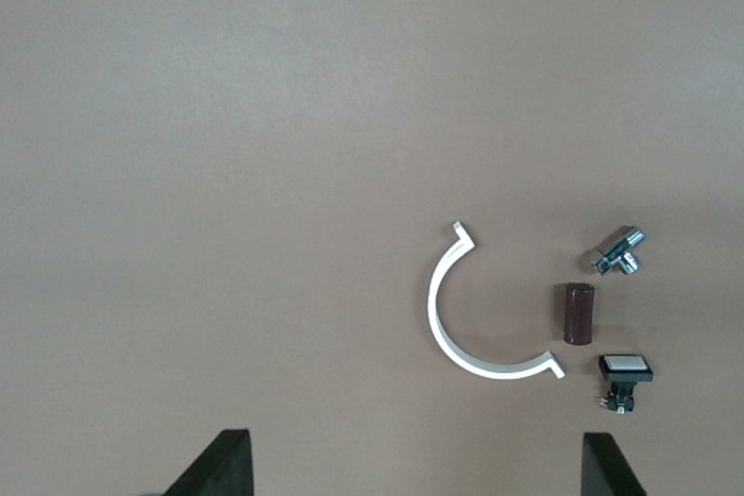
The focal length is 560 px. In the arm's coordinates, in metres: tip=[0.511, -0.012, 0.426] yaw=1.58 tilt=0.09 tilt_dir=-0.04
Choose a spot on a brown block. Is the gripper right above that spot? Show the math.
Brown block: at (578, 313)
Where the gripper would land: (444, 237)
Error right in the picture ~ 0.138 m
Error up in the picture ~ -0.078 m
Picture right, in the arm's axes = (cos(yaw), sin(yaw)) = (cos(1.58), sin(1.58)) = (-0.009, 1.000)
Picture up, in the arm's axes = (-sin(yaw), cos(yaw)) = (-1.000, -0.009)
Move = error right * picture right + error up * picture up = 0.138 * (-0.009, 1.000) + (-0.078) * (-1.000, -0.009) = (0.077, 0.139) m
Target = tip + move = (0.511, -0.012) + (0.077, 0.139) = (0.588, 0.127) m
Distance to move = sqrt(0.077**2 + 0.139**2) = 0.159 m
Lined up (within 0.02 m)? 0.159 >= 0.02, so no
